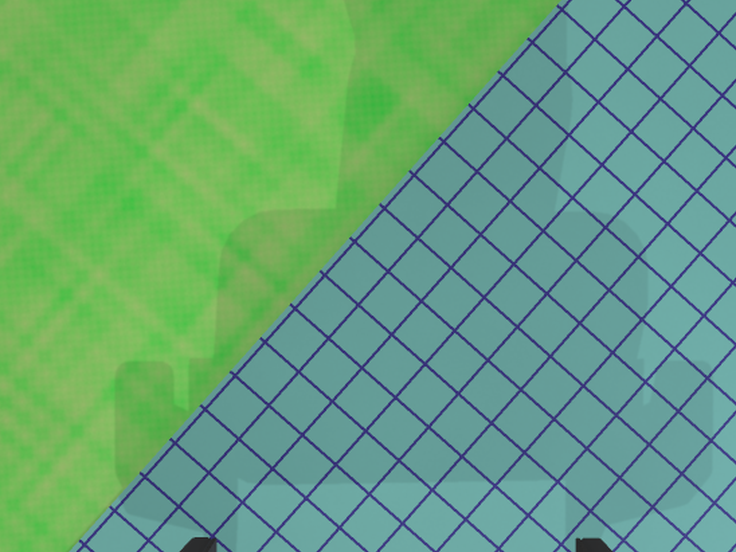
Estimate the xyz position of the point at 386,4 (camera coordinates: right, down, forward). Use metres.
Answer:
(0.004, -0.065, 0.158)

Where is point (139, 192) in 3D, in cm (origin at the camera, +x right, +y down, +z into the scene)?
(-5.4, -2.0, 16.0)

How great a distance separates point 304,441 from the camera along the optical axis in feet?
0.520

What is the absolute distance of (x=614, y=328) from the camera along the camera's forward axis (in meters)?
0.156

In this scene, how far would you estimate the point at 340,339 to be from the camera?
0.517ft

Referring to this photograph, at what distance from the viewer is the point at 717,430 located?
0.156 m

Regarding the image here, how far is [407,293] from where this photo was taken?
157 millimetres

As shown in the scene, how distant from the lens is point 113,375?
6.35 inches

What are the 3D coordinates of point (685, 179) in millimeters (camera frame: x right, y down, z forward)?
(76, -23, 155)

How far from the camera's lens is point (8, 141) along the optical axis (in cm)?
16.1

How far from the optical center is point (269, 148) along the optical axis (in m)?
0.159

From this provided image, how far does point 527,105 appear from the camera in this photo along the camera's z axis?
155 mm
